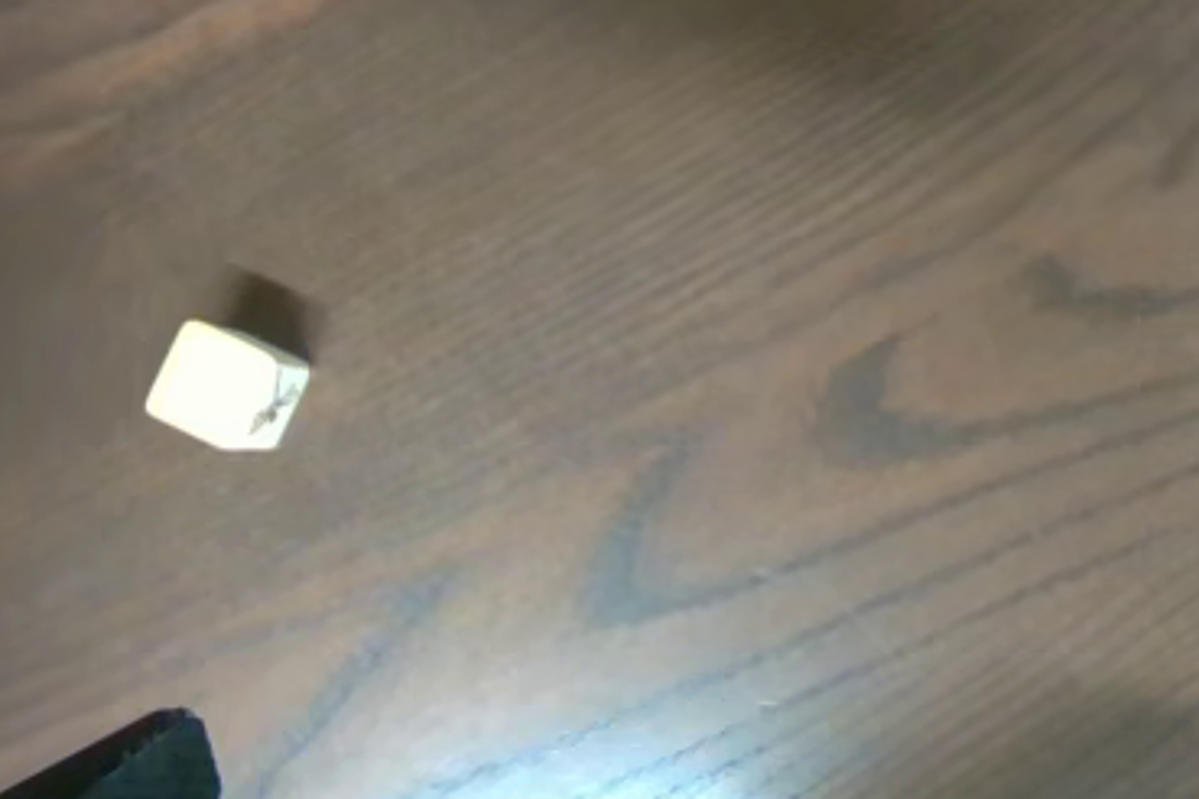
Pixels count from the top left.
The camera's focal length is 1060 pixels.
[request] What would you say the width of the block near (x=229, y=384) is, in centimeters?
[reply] ~4.0 centimeters
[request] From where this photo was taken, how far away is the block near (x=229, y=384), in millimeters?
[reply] ~306 millimeters
